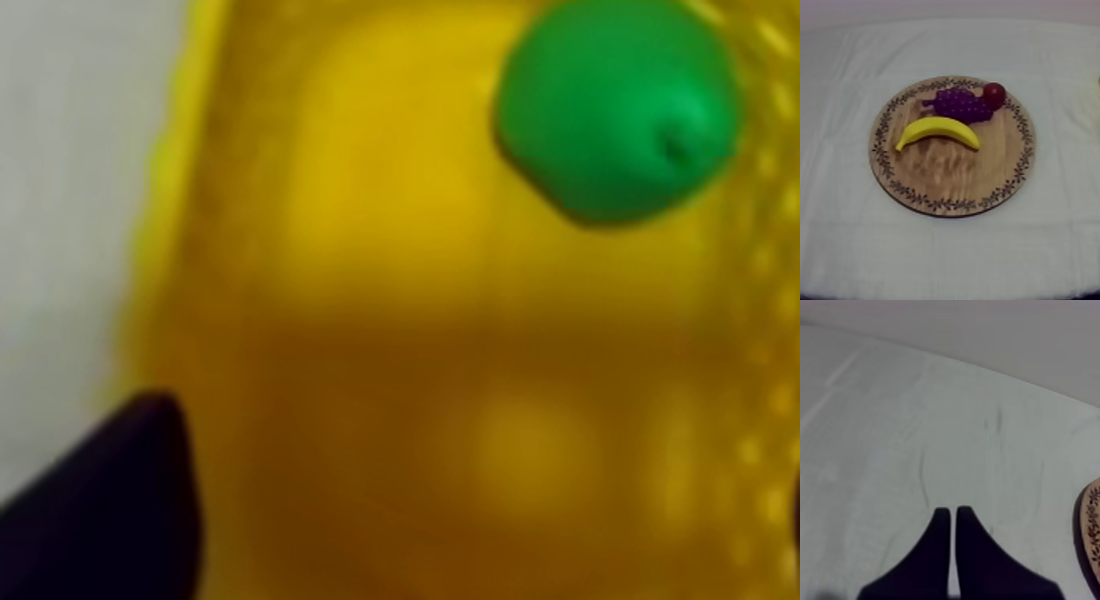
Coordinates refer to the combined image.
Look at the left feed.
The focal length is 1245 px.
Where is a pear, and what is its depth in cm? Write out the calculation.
Pixel: (616, 103)
Edge pixels: (536, 189), (703, 22)
Size in the image = √((703 − 536)² + (189 − 22)²) = 236 px
True size ≈ 6.2 cm
Distance from the camera = focal length × true size / size in the image = 1245 × 6.2 / 236 = 32.7 cm
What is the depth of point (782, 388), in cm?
31.5
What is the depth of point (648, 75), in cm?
29.9
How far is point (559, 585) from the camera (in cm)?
31.5
